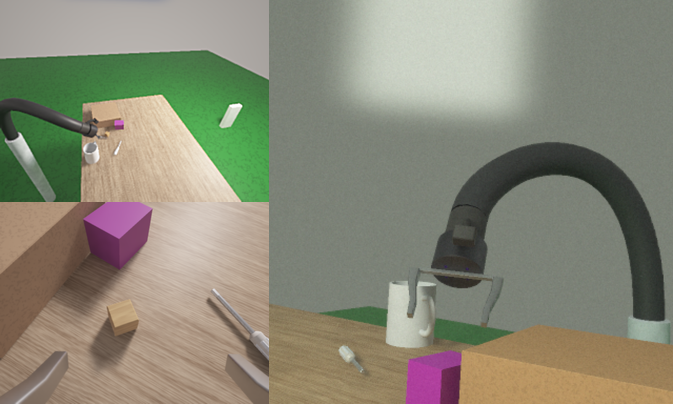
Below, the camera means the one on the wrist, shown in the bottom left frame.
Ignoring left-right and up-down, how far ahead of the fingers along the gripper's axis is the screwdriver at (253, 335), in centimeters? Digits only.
6.7
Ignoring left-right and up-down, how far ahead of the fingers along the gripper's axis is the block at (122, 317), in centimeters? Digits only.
5.8
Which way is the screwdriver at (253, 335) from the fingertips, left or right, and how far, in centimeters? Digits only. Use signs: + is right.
+11.7
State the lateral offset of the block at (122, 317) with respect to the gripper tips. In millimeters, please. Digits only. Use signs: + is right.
-19
